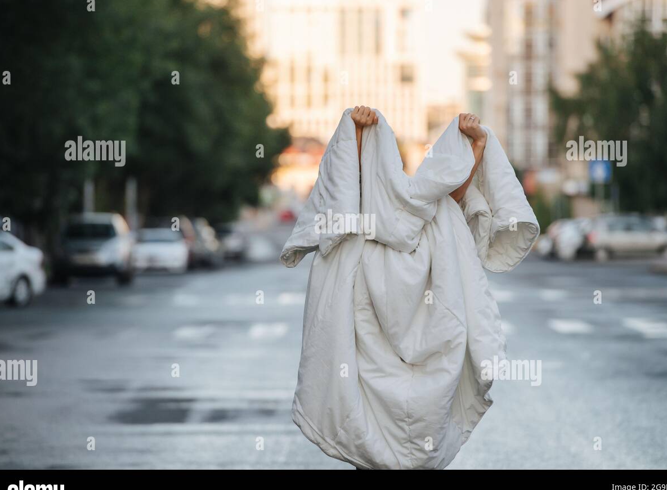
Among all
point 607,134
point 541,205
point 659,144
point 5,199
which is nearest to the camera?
point 5,199

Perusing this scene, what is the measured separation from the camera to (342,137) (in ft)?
18.4

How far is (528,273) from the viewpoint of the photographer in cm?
3589

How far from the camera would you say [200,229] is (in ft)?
141

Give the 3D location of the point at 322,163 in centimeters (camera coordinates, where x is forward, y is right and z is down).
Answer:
(567, -5, -36)

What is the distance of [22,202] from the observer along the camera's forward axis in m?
31.6

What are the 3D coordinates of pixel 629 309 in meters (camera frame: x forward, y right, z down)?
(21.00, 4.91, 1.06)

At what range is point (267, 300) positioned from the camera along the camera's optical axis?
23.6 m

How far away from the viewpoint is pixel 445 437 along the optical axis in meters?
5.54

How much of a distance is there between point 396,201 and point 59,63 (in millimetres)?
21745

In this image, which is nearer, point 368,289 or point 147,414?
point 368,289

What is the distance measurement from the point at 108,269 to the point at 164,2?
11824 millimetres

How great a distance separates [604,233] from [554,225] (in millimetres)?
6612

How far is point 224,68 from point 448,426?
44679 millimetres

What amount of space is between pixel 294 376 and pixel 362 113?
664 cm

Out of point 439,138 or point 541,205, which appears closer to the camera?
point 439,138

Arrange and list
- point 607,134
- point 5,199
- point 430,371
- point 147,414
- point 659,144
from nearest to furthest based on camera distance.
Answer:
point 430,371
point 147,414
point 5,199
point 659,144
point 607,134

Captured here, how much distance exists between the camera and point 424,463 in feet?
18.0

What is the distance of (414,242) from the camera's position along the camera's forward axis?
18.1ft

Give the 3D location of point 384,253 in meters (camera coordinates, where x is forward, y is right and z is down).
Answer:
(5.58, 0.22, 0.04)

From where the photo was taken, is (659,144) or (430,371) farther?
(659,144)

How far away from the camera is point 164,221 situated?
152ft

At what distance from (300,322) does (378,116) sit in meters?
12.7
